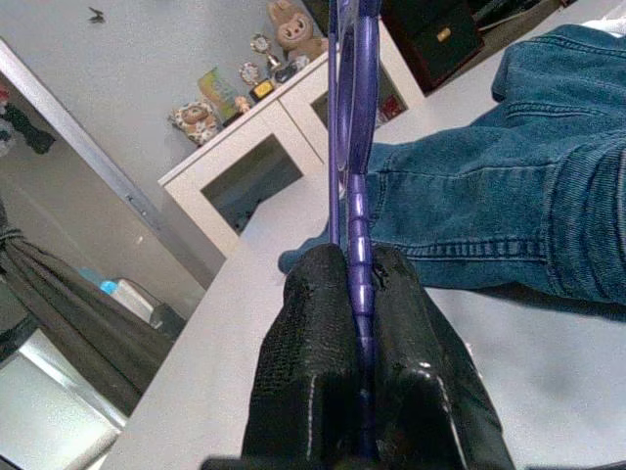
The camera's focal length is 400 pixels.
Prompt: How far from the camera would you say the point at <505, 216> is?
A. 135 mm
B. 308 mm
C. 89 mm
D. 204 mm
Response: D

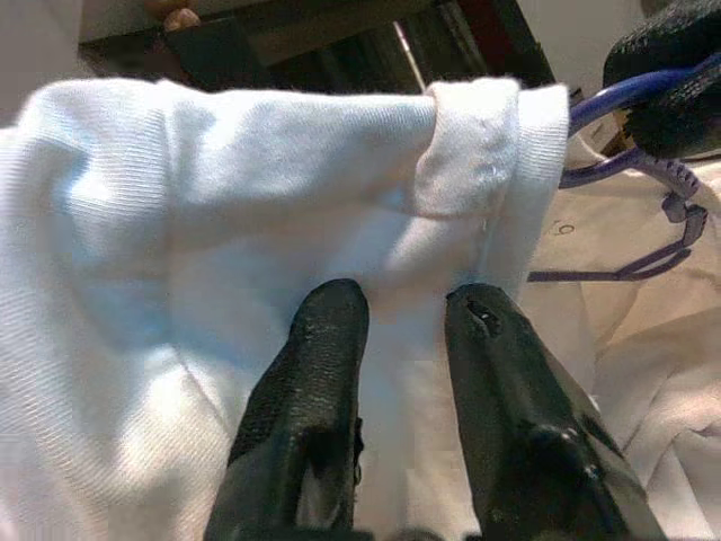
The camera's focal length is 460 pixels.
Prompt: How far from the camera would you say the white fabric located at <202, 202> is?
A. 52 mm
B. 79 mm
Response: B

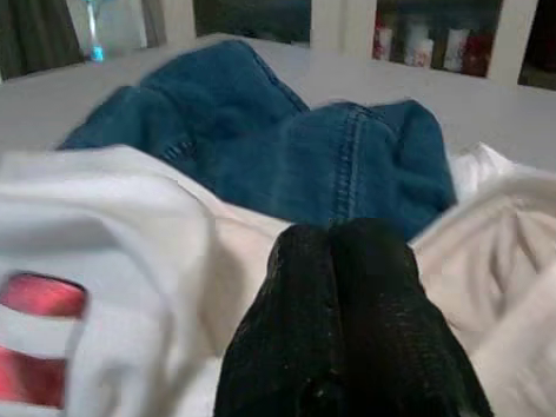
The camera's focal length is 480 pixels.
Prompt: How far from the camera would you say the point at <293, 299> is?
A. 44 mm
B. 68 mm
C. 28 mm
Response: B

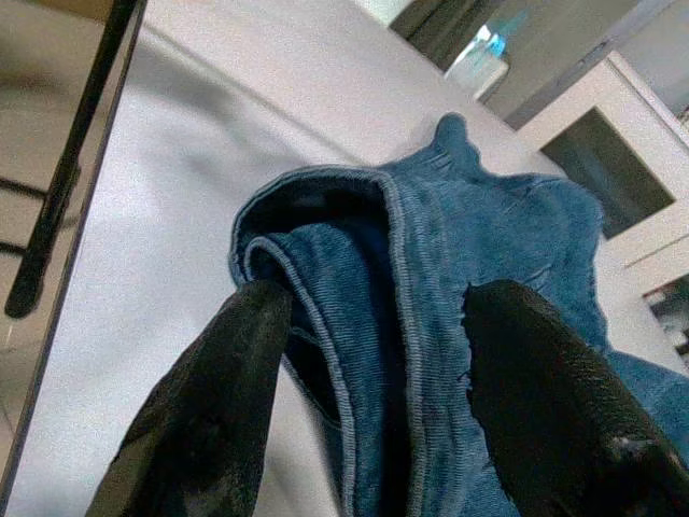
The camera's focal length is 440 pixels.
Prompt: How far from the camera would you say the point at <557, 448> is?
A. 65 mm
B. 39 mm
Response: A

